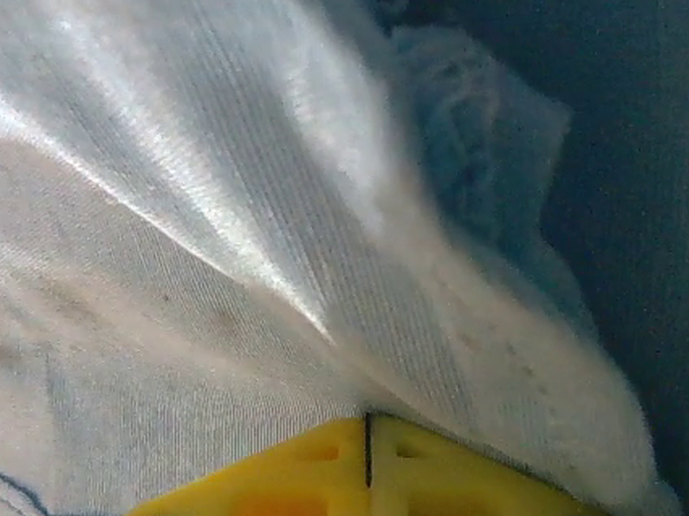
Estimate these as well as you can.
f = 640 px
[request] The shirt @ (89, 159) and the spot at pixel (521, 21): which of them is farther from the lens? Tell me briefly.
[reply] The shirt @ (89, 159) is the farther one.
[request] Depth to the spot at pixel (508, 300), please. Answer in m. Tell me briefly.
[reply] Roughly 0.064 metres.
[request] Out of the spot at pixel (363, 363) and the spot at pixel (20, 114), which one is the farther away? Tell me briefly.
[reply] I think the spot at pixel (20, 114).
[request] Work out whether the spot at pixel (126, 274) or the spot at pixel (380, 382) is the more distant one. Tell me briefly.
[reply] The spot at pixel (126, 274) is deeper.
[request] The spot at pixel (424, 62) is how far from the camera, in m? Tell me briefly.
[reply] Approximately 0.064 metres.
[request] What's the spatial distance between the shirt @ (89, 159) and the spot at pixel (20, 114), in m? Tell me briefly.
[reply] They're about 0.016 metres apart.
